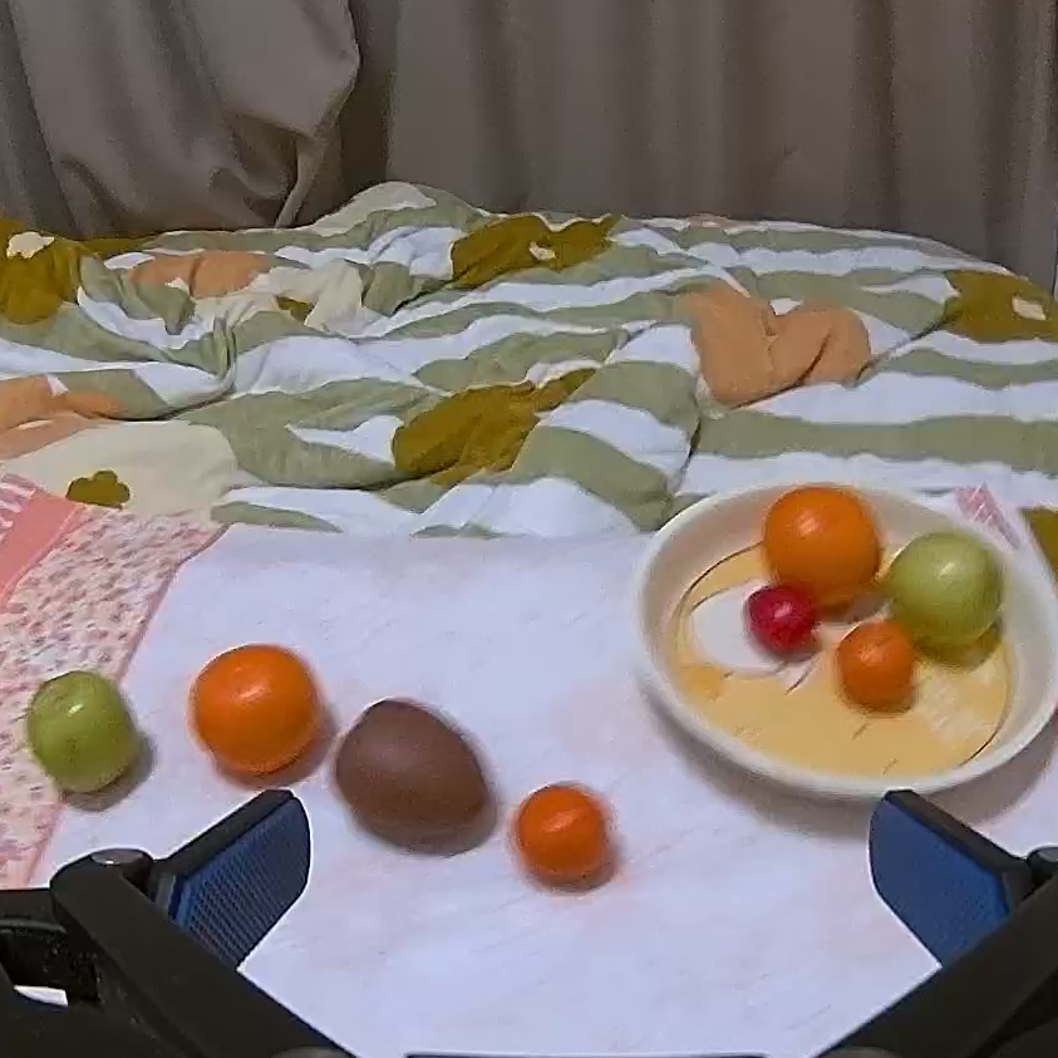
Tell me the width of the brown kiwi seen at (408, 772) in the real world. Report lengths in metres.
0.068 m
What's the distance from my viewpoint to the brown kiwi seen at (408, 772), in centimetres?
34.5 cm
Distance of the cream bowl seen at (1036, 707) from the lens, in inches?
14.2 in
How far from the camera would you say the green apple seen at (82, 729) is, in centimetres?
35.4 cm
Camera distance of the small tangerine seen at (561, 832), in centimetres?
33.1 cm
